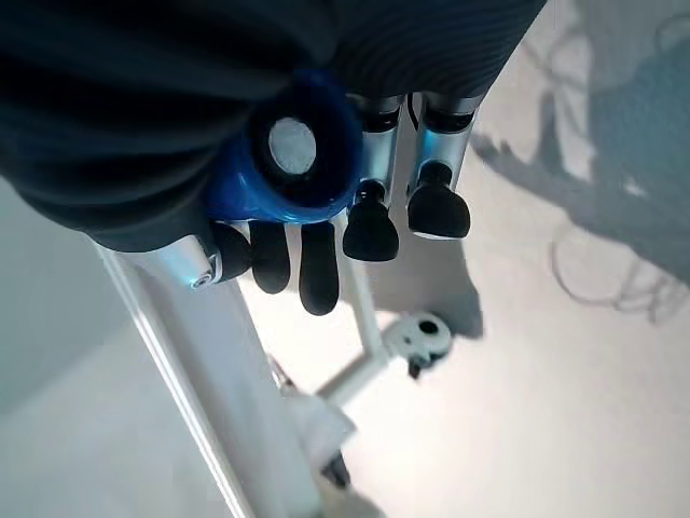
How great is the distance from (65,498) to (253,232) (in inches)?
7.39

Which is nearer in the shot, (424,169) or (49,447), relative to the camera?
(424,169)

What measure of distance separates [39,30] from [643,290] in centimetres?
58.8

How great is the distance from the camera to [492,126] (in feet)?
1.512

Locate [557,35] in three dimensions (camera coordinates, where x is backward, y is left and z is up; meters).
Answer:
(-0.385, -0.262, 0.273)

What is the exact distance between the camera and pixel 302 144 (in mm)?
86

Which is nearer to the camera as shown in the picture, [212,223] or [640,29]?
[212,223]

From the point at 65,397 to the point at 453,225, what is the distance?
201 mm

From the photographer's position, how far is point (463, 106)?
0.352ft

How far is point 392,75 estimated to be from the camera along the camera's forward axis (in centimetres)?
7.8

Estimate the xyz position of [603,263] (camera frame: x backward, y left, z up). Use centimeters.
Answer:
(-44.9, -36.2, 1.5)

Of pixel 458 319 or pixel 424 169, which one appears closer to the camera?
pixel 424 169

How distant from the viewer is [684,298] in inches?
16.04

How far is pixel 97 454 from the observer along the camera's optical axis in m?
0.188

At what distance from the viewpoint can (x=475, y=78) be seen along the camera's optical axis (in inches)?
3.48

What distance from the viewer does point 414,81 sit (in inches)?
3.31

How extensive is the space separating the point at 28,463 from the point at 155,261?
16.2 centimetres
